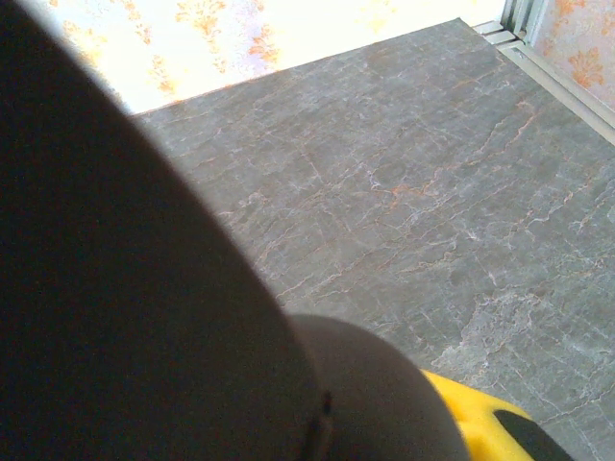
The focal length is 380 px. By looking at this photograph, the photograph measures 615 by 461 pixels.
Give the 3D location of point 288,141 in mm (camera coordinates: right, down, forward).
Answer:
(-26, -97, 426)

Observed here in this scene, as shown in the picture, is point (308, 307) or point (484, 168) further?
point (484, 168)

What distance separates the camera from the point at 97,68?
45.9 cm

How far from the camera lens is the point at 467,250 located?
311mm

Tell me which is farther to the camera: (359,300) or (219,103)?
(219,103)

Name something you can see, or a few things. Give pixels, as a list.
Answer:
- dark brush [144,288]

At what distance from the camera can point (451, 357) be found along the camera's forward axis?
0.26 metres

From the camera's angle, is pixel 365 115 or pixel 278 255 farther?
pixel 365 115

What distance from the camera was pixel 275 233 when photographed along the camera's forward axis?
35.3 cm

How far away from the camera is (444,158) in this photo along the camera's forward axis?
1.227 feet

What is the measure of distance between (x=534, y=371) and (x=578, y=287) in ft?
0.25

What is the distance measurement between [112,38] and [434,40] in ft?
1.32

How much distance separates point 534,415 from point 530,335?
0.05 m

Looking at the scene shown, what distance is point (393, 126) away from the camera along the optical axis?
16.27 inches

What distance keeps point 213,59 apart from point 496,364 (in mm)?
463

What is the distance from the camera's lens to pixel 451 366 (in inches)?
10.27

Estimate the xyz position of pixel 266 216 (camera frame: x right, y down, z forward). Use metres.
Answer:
(-0.043, -0.010, 0.366)

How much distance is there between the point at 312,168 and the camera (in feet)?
1.29
